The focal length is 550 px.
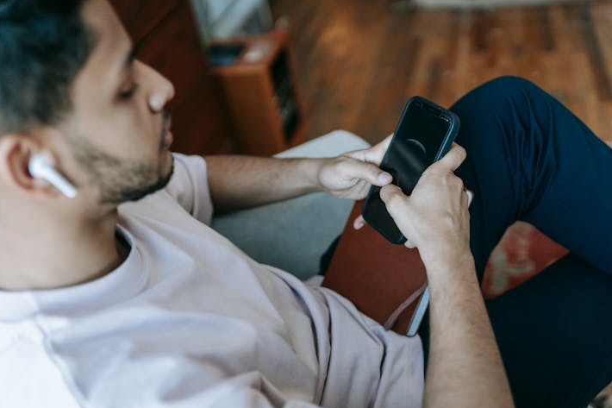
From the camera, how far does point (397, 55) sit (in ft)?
9.03

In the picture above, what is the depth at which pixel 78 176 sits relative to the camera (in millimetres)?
595

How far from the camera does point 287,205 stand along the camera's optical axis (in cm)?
115

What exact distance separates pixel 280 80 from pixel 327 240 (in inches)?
46.4

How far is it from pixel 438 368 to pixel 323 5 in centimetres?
325

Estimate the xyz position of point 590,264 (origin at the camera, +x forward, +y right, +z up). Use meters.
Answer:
(0.96, 0.50, -0.11)

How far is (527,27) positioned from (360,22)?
93 cm

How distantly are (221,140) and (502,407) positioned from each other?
64.0 inches

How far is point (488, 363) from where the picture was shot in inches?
26.3

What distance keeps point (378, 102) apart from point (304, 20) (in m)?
1.25

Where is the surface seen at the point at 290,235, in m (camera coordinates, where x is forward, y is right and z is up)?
(1.13, -0.03, -0.06)

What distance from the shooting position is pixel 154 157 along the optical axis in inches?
26.2

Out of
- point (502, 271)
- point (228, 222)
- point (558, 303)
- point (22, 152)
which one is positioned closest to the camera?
point (22, 152)

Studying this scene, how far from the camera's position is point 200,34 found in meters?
1.97

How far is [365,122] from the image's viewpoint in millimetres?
2321

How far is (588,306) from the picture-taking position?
0.90m

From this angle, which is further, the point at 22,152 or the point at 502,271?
the point at 502,271

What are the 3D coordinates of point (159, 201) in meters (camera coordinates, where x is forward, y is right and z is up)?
(0.91, -0.24, 0.00)

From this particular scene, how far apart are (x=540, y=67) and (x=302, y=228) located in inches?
68.2

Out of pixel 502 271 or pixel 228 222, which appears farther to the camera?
pixel 502 271

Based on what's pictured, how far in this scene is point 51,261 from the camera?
2.04ft

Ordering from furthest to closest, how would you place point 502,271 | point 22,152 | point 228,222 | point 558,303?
1. point 502,271
2. point 228,222
3. point 558,303
4. point 22,152

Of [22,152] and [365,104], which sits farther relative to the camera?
[365,104]
